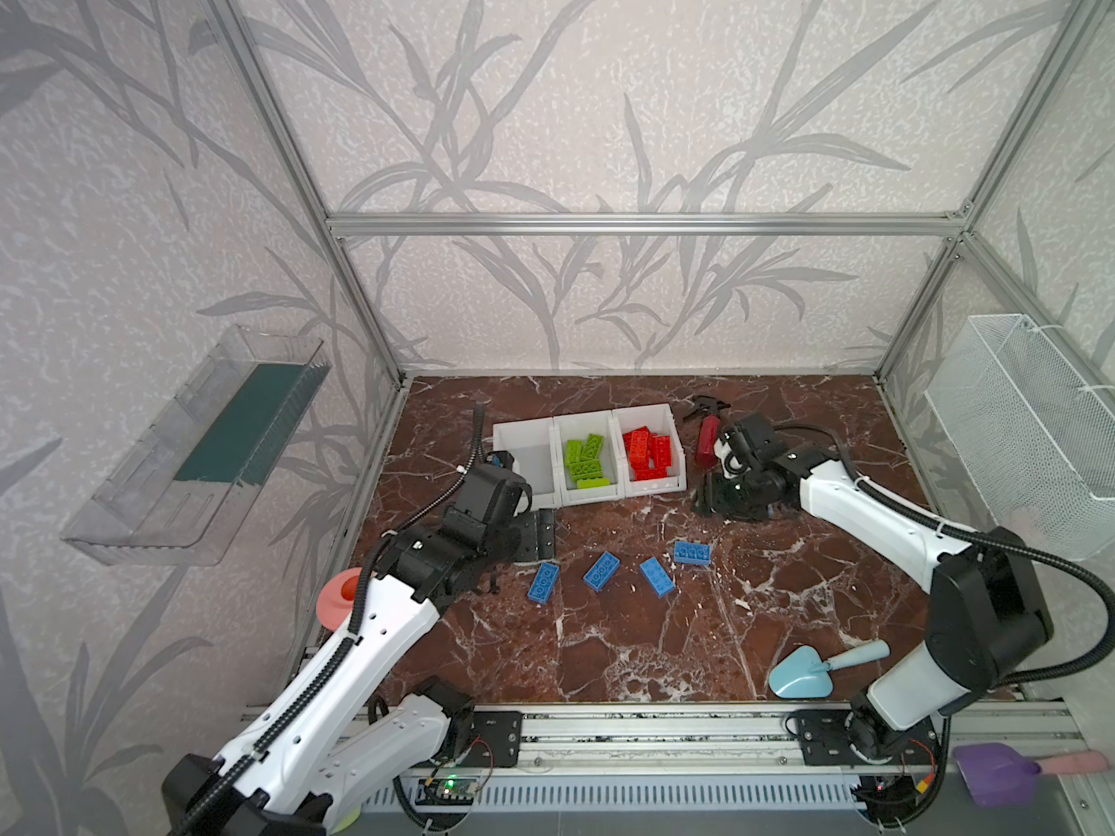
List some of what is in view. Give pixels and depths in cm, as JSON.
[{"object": "blue lego studs up", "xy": [659, 580], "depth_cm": 89.3}, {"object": "purple toy shovel", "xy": [994, 775], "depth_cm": 71.4}, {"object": "right circuit board wiring", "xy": [891, 800], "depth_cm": 73.3}, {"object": "left circuit board", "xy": [426, 789], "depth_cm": 70.9}, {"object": "blue lego", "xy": [600, 573], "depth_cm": 89.6}]
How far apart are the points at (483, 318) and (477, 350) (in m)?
0.097
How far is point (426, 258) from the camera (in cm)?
103.1
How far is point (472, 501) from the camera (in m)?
0.558
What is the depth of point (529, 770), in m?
0.732
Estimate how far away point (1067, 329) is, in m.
0.778
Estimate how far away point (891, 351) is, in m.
1.208
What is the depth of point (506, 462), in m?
0.683
